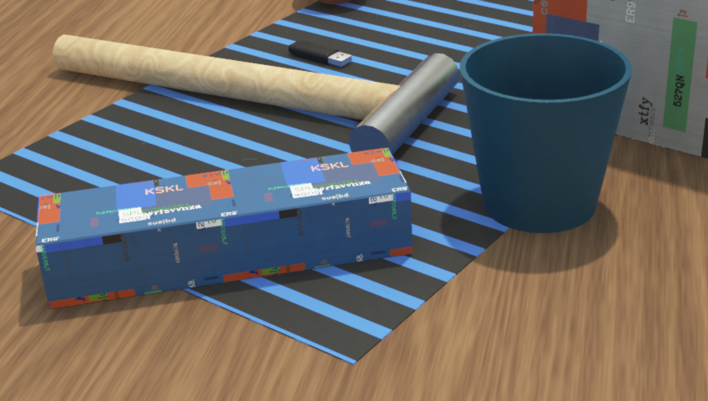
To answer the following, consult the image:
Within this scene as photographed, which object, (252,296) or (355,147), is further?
(355,147)

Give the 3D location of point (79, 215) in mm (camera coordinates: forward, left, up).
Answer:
(561, 134, -8)

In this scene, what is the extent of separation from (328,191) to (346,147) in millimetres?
125

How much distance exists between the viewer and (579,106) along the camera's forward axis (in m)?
0.549

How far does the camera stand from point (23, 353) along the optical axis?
20.93 inches

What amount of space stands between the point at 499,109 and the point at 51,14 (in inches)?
19.06

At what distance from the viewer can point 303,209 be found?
1.838ft

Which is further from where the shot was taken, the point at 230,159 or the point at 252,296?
the point at 230,159

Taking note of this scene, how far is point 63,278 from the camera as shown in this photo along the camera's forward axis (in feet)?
1.812

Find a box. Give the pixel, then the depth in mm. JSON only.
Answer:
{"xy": [221, 226], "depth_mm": 556}

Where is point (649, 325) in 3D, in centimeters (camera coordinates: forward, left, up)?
(52.8, -13.6, -5.7)

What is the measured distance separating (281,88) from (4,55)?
0.805 feet

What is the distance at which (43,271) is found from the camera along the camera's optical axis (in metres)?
0.548

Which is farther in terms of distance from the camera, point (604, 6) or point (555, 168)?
point (604, 6)

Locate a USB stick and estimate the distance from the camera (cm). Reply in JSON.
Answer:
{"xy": [319, 53], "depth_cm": 79.9}

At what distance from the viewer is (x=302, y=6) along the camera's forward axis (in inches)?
35.60

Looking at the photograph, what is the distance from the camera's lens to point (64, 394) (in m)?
0.504

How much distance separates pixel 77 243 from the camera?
544 millimetres

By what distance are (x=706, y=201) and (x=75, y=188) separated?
35.4 cm
